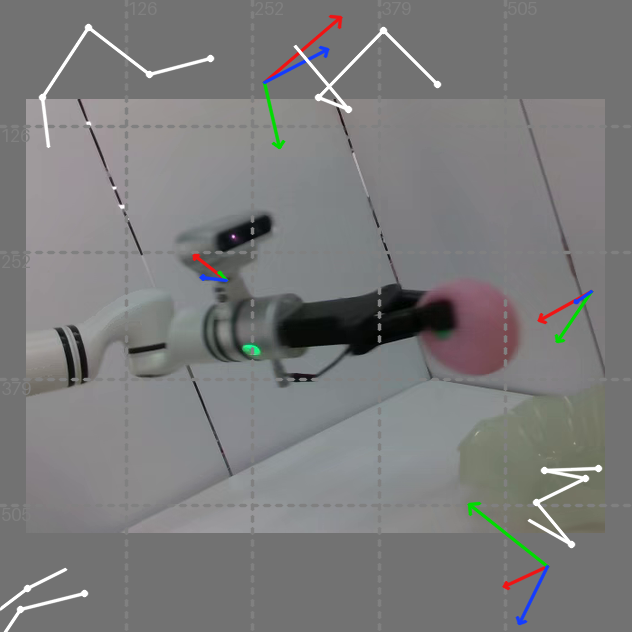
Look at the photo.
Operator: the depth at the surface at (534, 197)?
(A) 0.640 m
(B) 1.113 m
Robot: A
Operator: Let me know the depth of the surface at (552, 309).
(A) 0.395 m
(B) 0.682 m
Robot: B
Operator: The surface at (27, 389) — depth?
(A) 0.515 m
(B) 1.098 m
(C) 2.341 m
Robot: A
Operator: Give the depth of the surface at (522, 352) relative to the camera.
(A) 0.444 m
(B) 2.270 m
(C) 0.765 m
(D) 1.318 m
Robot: C
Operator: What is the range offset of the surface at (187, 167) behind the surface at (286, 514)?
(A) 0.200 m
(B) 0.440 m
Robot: A
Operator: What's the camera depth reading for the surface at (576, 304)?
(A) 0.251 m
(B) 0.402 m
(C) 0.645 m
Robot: C
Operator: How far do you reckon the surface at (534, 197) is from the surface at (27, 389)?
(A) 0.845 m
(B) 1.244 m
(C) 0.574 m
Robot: C
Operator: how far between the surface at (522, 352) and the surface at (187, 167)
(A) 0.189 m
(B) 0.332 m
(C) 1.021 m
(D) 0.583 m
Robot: D
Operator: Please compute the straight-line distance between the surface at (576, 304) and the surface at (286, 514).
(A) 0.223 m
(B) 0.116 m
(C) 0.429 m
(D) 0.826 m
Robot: C
